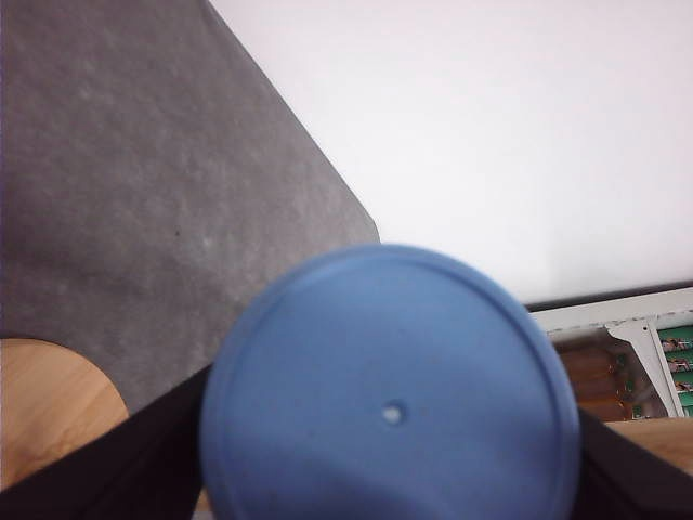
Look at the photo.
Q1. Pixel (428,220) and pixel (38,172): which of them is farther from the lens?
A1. Pixel (428,220)

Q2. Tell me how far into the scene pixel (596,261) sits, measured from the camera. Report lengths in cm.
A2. Around 119.8 cm

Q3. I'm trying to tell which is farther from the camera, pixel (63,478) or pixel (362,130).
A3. Pixel (362,130)

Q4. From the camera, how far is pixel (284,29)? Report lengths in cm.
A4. Around 58.6 cm

